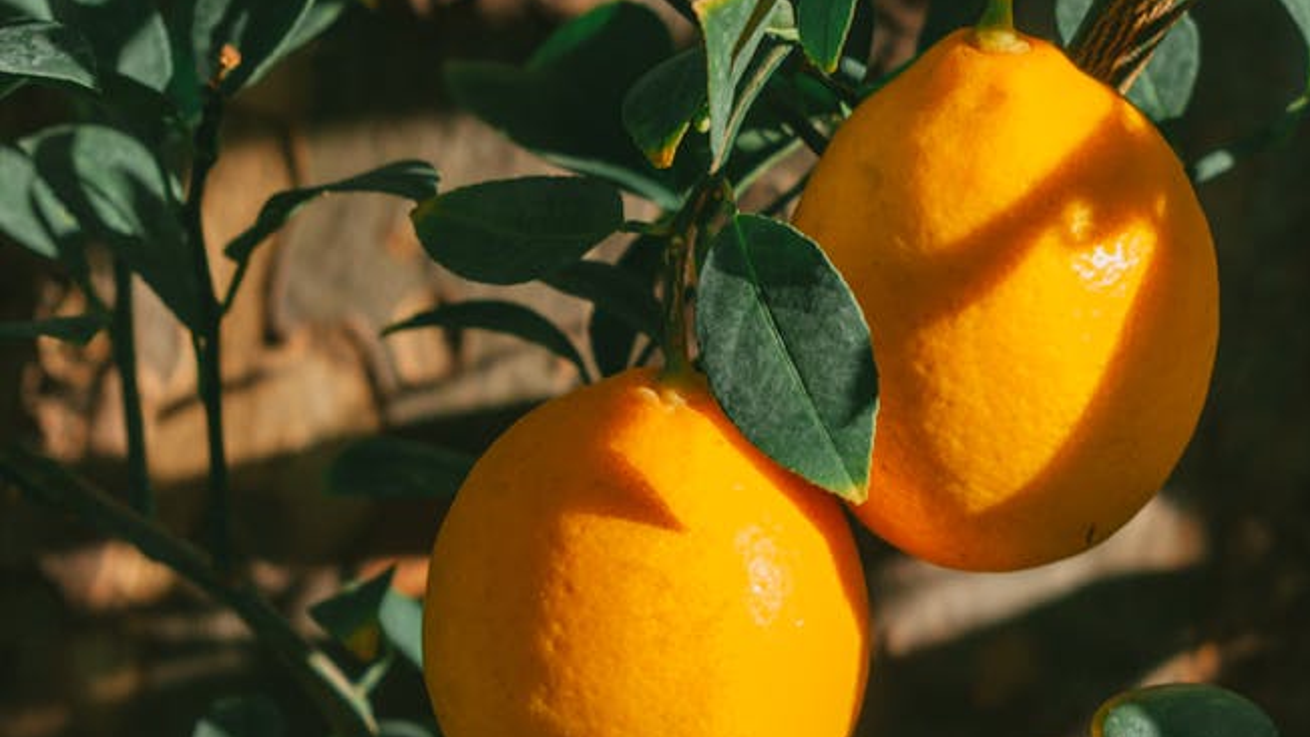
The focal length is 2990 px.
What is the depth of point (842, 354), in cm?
40.9
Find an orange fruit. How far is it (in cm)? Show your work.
Pixel: (1017, 300)
Edge pixels: (985, 35), (1049, 561)
Apparent size = √((1049 - 985)² + (561 - 35)²) = 530 px
Physical size ≈ 7.6 cm
Depth = focal length · physical size / apparent size = 2990 · 7.6 / 530 = 42.9 cm
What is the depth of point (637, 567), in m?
0.434
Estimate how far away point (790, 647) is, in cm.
44.3
